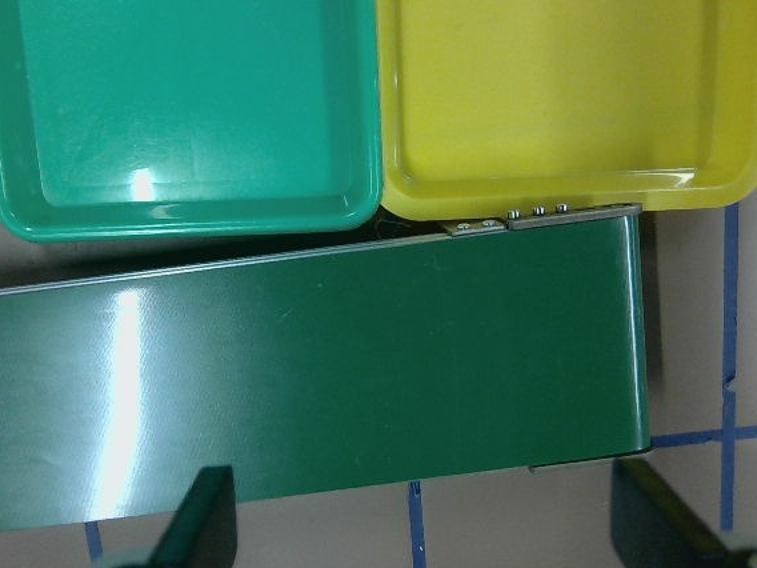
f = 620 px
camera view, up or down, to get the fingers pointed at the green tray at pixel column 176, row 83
Shift up, then it points at the green tray at pixel column 176, row 83.
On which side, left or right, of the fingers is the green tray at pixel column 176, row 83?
That's left.
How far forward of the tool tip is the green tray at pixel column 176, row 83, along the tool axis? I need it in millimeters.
It's 264 millimeters.
